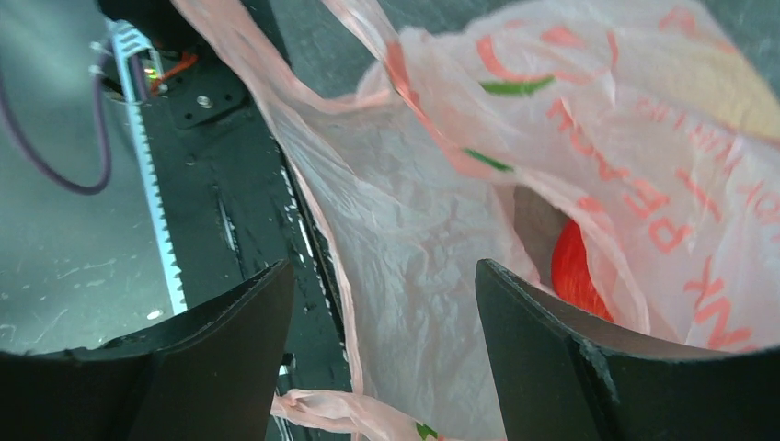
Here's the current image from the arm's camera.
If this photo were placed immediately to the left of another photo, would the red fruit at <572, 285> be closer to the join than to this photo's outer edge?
yes

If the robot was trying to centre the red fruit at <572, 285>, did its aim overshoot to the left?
yes

